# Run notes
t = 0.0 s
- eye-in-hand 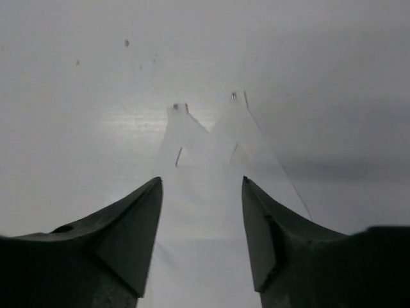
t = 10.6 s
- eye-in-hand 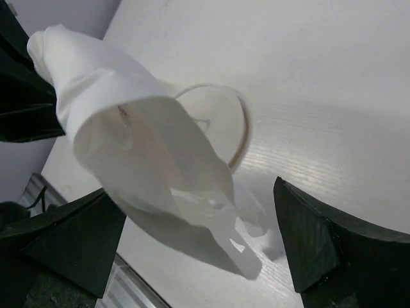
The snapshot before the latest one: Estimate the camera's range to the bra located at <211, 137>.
22.4 cm

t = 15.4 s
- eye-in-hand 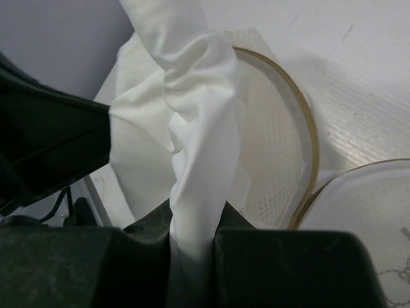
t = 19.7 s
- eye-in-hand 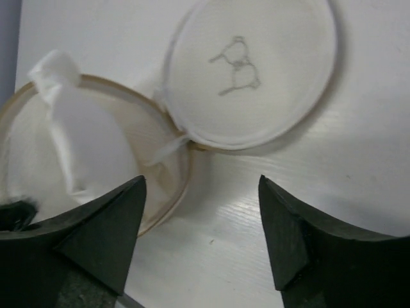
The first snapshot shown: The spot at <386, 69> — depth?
19.2 cm

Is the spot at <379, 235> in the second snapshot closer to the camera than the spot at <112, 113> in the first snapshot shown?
Yes

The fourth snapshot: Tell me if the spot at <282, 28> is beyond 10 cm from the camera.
Yes

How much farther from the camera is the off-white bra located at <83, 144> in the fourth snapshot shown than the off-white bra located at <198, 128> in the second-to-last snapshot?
8.2 cm

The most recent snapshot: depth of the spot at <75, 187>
16.2 cm

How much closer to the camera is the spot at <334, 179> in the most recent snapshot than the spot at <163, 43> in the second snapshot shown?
36.1 cm

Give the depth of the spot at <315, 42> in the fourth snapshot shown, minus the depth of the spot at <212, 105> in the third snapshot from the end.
-19.7 cm

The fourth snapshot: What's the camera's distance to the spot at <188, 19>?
27.5 cm

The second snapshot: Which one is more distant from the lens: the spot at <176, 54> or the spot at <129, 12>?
The spot at <129, 12>

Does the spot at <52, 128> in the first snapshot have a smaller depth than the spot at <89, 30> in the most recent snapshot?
Yes

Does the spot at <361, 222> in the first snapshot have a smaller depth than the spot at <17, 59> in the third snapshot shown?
Yes

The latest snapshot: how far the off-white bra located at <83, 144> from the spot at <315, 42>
19.0 cm

